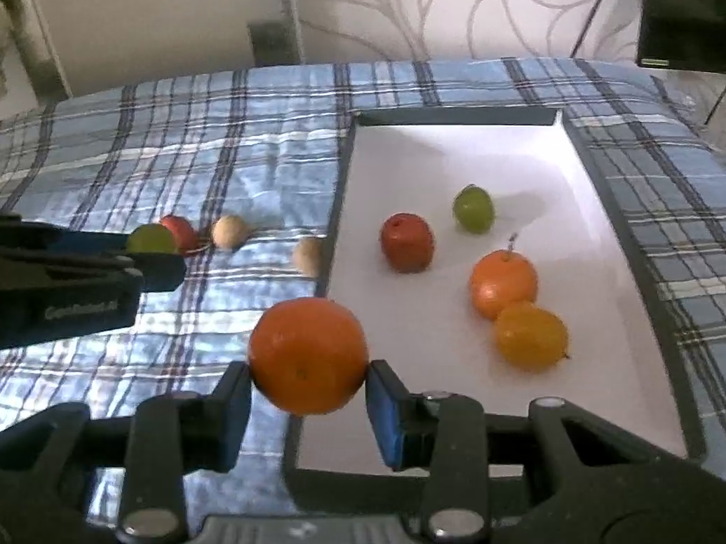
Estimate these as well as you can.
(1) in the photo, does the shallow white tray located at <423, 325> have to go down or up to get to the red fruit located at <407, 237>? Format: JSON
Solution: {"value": "up"}
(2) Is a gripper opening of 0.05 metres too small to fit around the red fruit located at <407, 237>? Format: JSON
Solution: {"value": false}
